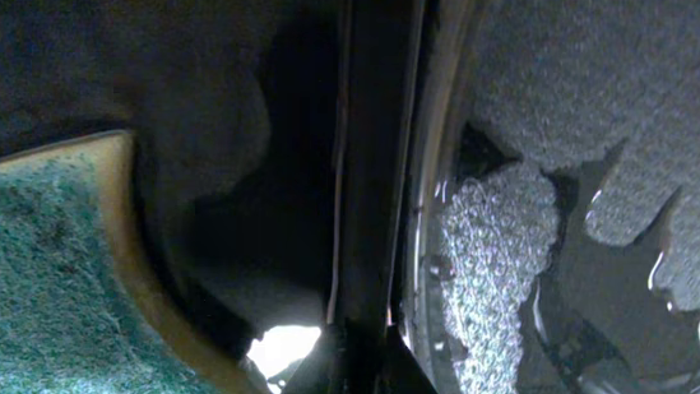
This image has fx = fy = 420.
- Depth check: which is nearer the camera, the surface at [594, 24] or the surface at [47, 184]?
1) the surface at [594, 24]
2) the surface at [47, 184]
- 2)
- From this vantage point, how far off is the surface at [531, 60]?
1) 9 cm
2) 19 cm
- 1)
- Tell me the distance from the viewpoint to the surface at [496, 43].
1) 9 cm
2) 19 cm
3) 4 cm
- 1)
- How far back from the lens is the surface at [231, 290]?
1) 6 cm
2) 10 cm
- 2)
- Report the depth value at the surface at [298, 219].
1) 9 cm
2) 5 cm
3) 3 cm
4) 16 cm
- 1)
- Quick sanity check: the surface at [298, 5] more than 4 cm out from the camera?
1) No
2) Yes
- 2)
